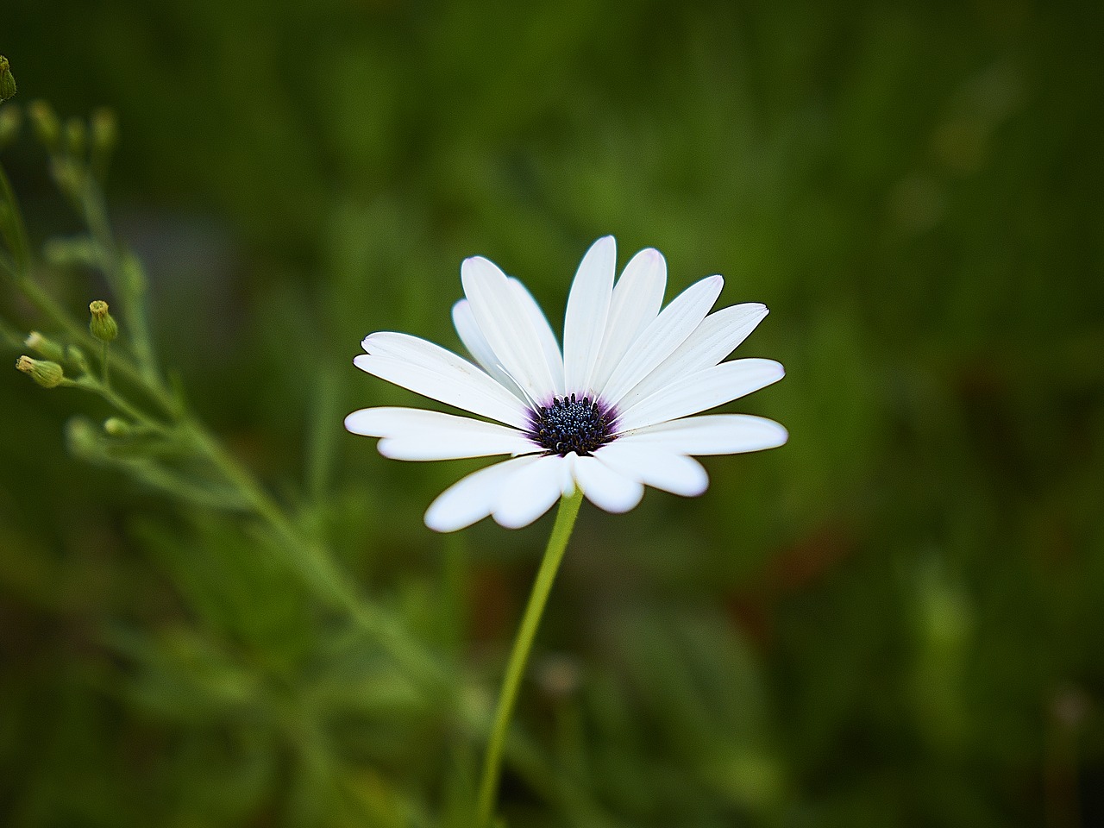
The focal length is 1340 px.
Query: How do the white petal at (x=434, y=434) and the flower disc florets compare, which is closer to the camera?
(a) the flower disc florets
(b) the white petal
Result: (b) the white petal
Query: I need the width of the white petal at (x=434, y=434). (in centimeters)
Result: 0.6 centimeters.
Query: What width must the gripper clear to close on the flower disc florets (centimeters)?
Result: 1.1 centimeters.
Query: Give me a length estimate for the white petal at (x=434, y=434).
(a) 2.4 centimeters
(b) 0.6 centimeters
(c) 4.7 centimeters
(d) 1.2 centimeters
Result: (a) 2.4 centimeters
